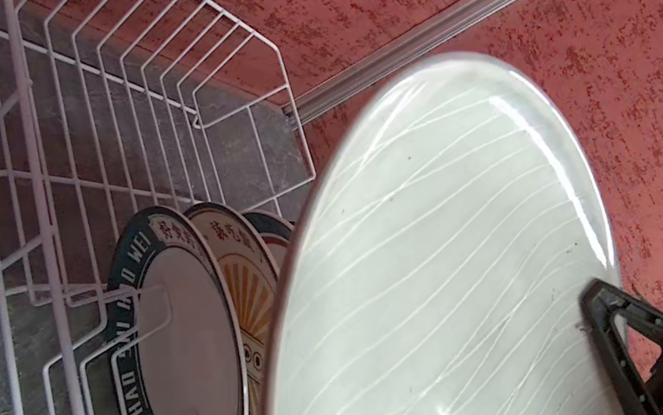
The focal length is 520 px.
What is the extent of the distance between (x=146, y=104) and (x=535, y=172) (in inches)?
18.16

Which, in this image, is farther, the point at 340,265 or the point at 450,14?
the point at 450,14

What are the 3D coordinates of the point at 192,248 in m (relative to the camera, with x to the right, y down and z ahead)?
(-0.082, 0.022, 0.328)

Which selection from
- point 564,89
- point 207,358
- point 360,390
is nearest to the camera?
point 360,390

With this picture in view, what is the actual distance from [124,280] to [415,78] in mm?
310

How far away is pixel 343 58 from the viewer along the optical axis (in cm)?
84.4

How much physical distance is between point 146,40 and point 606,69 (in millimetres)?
626

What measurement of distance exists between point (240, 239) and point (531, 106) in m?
0.208

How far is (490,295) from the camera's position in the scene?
193mm

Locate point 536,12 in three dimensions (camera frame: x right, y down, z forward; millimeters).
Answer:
(321, -285, 787)

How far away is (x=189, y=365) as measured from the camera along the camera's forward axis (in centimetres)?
35.0

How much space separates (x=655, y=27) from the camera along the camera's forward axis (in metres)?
0.714

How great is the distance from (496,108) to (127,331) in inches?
12.47

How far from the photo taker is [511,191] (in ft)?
0.653

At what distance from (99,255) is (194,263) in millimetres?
152

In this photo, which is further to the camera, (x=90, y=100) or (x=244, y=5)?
(x=244, y=5)

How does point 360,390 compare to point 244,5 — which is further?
point 244,5

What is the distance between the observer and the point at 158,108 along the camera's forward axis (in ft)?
1.919

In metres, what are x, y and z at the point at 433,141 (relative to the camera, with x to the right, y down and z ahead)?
(0.033, -0.019, 0.162)

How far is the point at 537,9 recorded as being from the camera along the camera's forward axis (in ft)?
2.582

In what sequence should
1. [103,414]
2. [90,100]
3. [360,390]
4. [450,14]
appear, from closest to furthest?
[360,390] < [103,414] < [90,100] < [450,14]

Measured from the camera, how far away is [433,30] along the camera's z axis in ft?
2.739

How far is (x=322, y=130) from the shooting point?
93.9 centimetres
